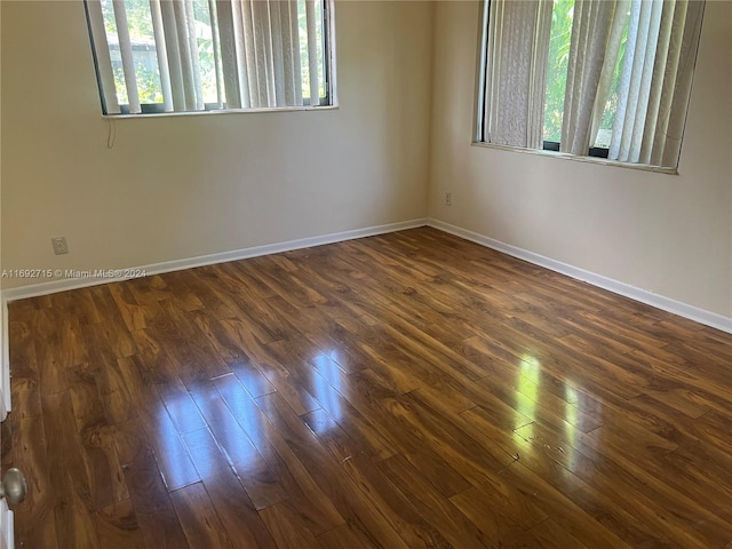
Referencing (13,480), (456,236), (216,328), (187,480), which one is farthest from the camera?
(456,236)

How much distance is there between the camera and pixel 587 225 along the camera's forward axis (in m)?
3.47

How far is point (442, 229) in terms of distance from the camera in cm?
472

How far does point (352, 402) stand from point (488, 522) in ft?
2.53

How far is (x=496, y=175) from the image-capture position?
160 inches

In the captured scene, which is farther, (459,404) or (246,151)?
(246,151)

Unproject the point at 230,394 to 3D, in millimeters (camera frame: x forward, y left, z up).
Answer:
(2320, 581, -512)

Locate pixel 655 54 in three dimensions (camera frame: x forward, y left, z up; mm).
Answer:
(2869, -1536, 1167)

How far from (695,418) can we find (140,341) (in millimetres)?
2554

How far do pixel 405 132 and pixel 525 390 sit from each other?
9.08 feet

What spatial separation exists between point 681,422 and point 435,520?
3.67ft

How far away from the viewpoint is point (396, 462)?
1897 millimetres

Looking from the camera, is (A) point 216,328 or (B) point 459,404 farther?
(A) point 216,328

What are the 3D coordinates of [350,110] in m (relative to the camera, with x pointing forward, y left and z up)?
(4.17, 0.12, 1.26)

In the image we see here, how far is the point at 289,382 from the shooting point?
7.89 feet

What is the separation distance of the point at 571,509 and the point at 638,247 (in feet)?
6.59

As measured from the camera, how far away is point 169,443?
2.01 meters

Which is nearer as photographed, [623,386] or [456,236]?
[623,386]

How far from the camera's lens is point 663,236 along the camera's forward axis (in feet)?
10.0

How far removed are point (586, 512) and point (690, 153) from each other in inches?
81.5

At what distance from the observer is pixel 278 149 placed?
3.96 meters

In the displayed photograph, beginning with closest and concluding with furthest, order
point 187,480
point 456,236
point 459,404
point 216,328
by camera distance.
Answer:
1. point 187,480
2. point 459,404
3. point 216,328
4. point 456,236

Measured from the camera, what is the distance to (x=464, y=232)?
4.48 metres
